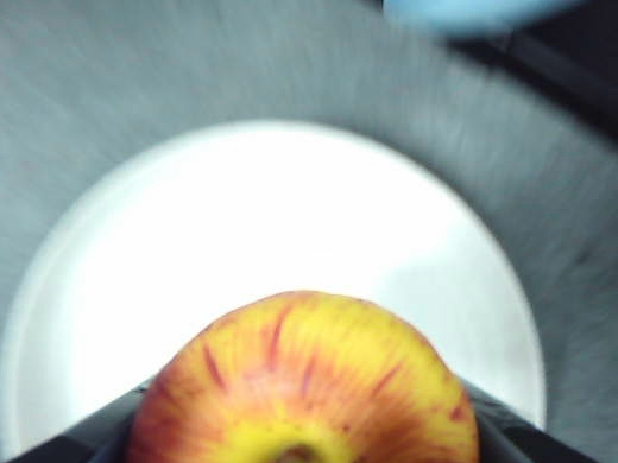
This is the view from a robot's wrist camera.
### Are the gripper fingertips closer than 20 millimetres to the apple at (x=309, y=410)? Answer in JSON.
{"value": false}

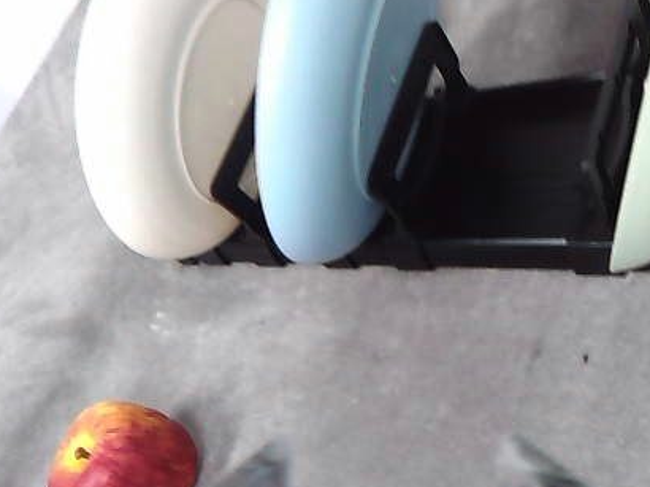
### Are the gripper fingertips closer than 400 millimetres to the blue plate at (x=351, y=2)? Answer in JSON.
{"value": true}

